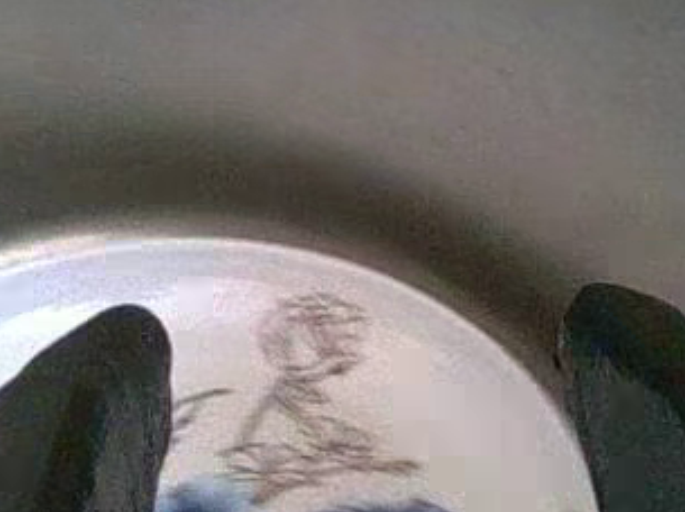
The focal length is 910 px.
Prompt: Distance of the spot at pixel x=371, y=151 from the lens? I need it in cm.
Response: 23.4 centimetres

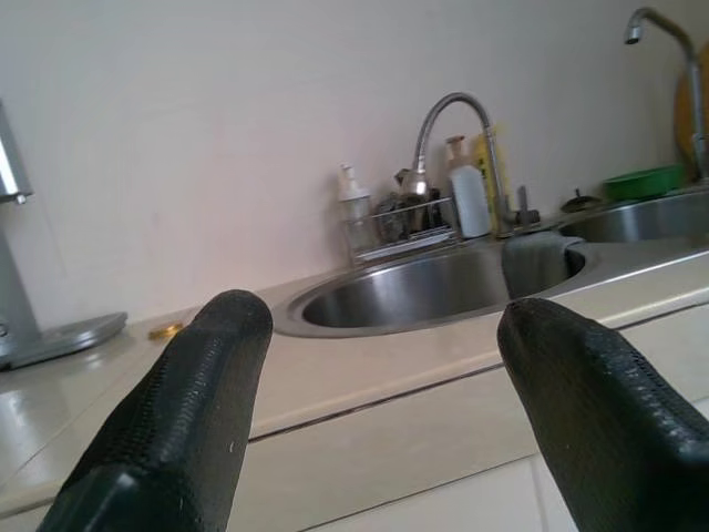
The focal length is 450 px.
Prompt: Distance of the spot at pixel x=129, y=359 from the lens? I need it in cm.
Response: 54.5 centimetres

